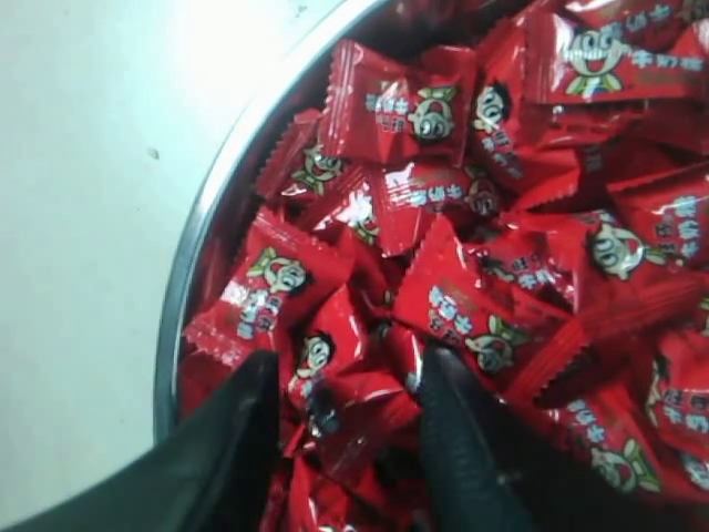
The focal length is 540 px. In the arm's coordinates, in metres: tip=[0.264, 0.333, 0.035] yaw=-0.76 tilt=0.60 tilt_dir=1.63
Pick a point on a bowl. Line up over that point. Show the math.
Bowl: pixel (205, 238)
Spot straight below the gripper: (369, 379)
Gap right in the picture ≈ -0.051 m
Gap up in the picture ≈ 0.033 m
Picture right, in the arm's axes = (cos(yaw), sin(yaw)) = (cos(-0.76), sin(-0.76)) = (0.725, -0.689)
Picture up, in the arm's axes = (-sin(yaw), cos(yaw)) = (0.689, 0.725)
Move = gap right · picture right + gap up · picture up = -0.051 · (0.725, -0.689) + 0.033 · (0.689, 0.725) = (-0.014, 0.059) m
Target = tip + move = (0.264, 0.333) + (-0.014, 0.059) = (0.250, 0.392) m
Length of the move = √((-0.014)² + 0.059²) = 0.061 m
Lined up before moving (within 0.02 m)? 0.061 ≥ 0.02, so no
